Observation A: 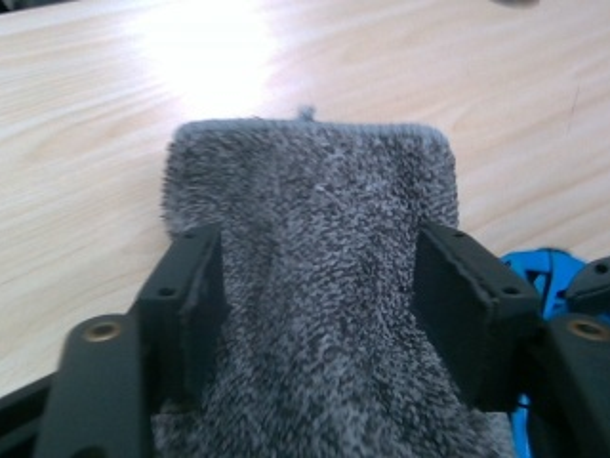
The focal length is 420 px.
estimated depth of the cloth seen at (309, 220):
0.154 m.
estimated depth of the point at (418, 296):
0.102 m.
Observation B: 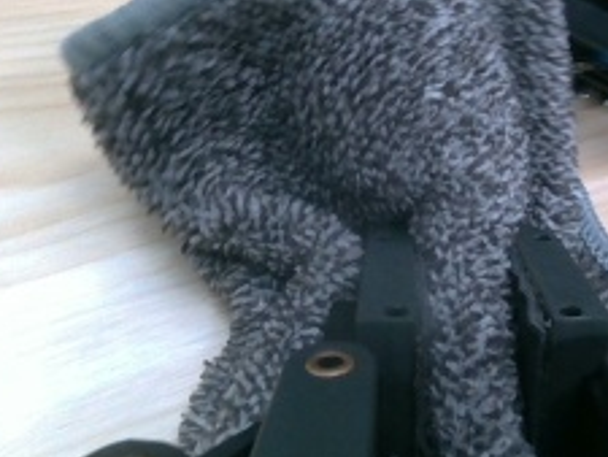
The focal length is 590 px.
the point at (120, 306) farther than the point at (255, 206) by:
0.023 m.
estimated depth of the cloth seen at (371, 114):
0.088 m.
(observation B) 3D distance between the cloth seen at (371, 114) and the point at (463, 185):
0.017 m.
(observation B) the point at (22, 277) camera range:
0.119 m.
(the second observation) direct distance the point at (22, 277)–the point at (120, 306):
0.018 m.
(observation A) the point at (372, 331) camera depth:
0.130 m.
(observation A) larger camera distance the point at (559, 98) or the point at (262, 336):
The point at (559, 98).
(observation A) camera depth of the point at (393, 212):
0.161 m.
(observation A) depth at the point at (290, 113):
0.202 m.
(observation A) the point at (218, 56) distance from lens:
0.219 m.
